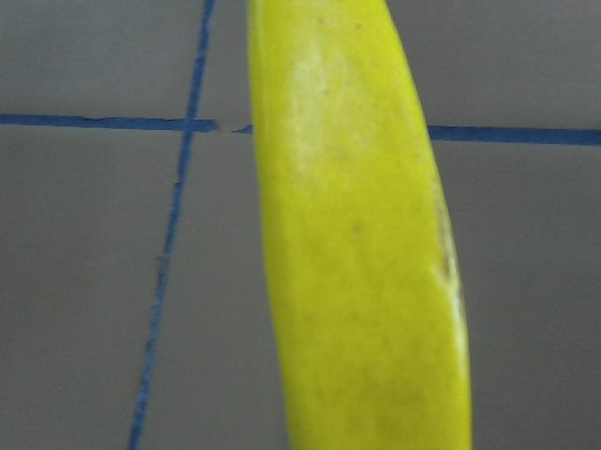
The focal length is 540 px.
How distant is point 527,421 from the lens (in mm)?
315

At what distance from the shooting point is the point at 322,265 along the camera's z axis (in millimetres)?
129

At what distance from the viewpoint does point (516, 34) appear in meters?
0.354

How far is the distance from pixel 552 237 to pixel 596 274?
3.3 cm

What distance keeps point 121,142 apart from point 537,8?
33.3cm

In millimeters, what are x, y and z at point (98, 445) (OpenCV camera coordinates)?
(-153, 168, 418)

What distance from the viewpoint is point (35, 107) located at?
504mm

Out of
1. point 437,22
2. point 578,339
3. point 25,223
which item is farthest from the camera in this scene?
point 25,223

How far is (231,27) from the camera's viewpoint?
439 millimetres

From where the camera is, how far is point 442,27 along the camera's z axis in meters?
0.374

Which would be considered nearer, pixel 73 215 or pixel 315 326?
pixel 315 326

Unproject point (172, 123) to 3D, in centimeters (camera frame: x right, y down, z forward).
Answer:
(-10.4, -8.2, 44.4)

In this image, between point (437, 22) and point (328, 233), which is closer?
point (328, 233)

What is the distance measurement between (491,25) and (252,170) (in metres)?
0.196

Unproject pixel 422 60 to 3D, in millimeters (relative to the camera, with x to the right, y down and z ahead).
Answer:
(85, -115, 375)

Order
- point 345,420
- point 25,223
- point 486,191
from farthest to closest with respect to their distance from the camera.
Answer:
point 25,223 > point 486,191 > point 345,420

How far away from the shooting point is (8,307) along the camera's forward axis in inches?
18.68

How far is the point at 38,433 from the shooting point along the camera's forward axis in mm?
441

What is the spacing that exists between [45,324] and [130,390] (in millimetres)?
103

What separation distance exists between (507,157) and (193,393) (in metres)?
0.273

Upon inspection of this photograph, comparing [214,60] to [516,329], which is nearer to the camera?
[516,329]

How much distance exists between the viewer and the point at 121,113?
46.5 cm
